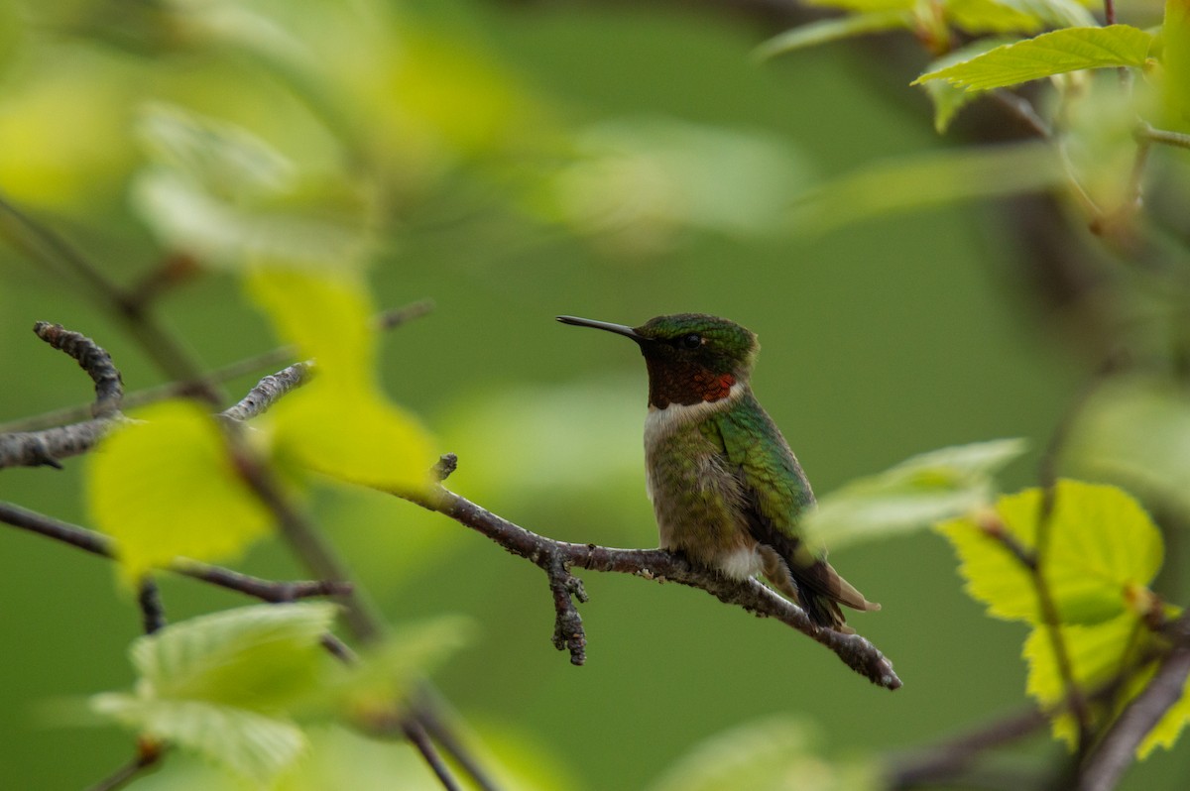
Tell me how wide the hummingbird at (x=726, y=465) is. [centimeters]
2.7 centimeters
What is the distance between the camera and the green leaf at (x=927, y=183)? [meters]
0.357 meters
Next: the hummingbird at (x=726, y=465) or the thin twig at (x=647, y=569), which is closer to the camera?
The thin twig
